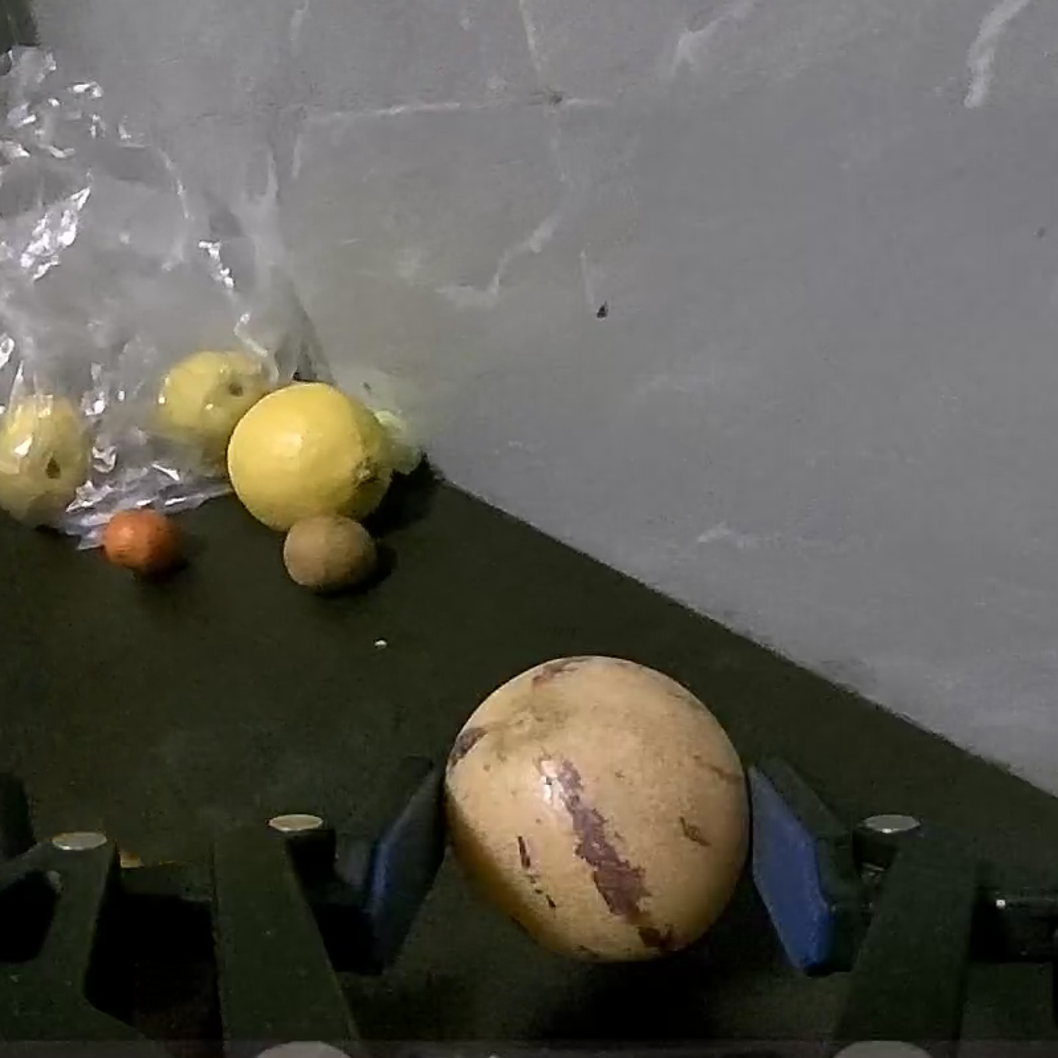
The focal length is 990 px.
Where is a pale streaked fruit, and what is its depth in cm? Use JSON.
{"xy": [595, 805], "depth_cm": 12.6}
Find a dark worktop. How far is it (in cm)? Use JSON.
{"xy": [186, 679], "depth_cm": 29.9}
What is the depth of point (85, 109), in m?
0.388
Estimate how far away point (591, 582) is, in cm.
30.1
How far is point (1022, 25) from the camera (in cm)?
12.6
